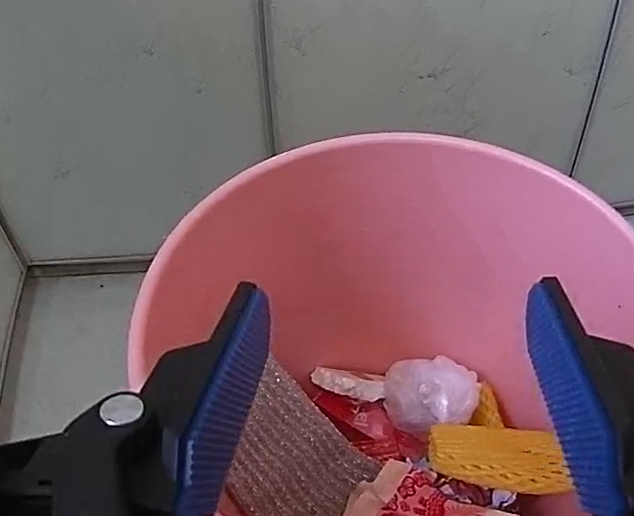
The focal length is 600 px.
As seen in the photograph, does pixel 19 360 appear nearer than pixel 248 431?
No

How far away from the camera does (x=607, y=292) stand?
10.29 inches

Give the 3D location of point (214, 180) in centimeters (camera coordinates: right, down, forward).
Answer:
(-12.5, -9.0, 71.5)

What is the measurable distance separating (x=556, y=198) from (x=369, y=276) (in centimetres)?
12.5

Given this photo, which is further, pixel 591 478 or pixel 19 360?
pixel 19 360

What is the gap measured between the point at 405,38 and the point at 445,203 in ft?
1.12

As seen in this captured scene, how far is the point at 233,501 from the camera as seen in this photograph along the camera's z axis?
279 millimetres

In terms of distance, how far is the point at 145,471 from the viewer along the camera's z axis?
7.9cm

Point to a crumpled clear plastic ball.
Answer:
(430,392)

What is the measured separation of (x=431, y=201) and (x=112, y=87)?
427mm

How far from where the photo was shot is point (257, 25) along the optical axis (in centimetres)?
56.5

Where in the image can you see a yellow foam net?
(493,456)

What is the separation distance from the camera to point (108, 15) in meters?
0.54

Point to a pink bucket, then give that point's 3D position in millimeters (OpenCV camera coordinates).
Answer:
(406, 202), at (48, -29, 321)

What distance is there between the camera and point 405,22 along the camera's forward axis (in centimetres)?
57.4

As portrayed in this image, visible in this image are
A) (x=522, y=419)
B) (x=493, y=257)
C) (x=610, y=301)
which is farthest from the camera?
(x=522, y=419)

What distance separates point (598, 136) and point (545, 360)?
0.72 m

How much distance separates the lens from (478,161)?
29.1 centimetres

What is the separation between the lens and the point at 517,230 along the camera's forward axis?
0.30m

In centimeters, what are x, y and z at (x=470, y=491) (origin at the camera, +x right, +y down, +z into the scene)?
(8.2, 13.6, 31.7)
